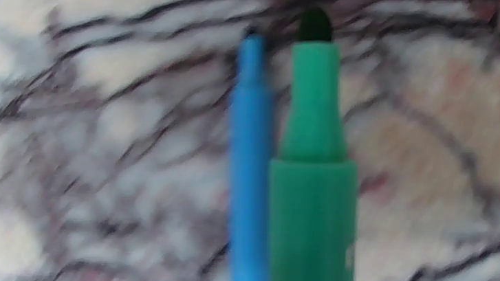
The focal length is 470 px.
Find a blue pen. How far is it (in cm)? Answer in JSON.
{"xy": [250, 101], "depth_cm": 16.4}
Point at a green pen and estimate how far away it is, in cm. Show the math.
Position in the image: (314, 184)
Edges: (269, 223), (355, 225)
Span in pixels = √((355 − 269)² + (225 − 223)²) = 86 px
Physical span ≈ 1.4 cm
Depth = focal length × physical span ÷ span in pixels = 470 × 1.4 ÷ 86 = 7.7 cm
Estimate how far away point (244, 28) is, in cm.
18.3
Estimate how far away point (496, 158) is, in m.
0.17
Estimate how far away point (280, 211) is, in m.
0.07
